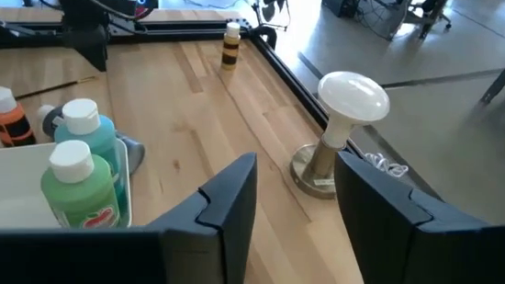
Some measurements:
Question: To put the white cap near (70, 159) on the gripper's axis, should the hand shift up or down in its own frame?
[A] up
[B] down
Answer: B

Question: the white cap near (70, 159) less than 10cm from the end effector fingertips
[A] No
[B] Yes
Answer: A

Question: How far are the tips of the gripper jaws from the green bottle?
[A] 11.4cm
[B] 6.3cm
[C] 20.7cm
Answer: C

